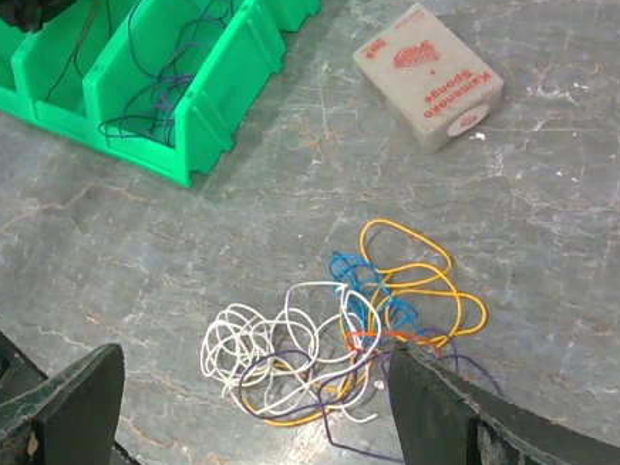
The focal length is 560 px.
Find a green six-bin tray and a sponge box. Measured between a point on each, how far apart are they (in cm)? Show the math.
Green six-bin tray: at (95, 97), depth ≈ 50.0 cm
Sponge box: at (433, 80), depth ≈ 41.8 cm
Offset in the image plane ≈ 28.0 cm
Depth offset = 50.0 − 41.8 = 8.2 cm
Distance = √(offset in the image plane² + depth offset²) = √(28.0² + 8.2²) = 29.2 cm
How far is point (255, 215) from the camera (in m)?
0.471
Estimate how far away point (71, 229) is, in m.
0.551
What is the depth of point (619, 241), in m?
0.353
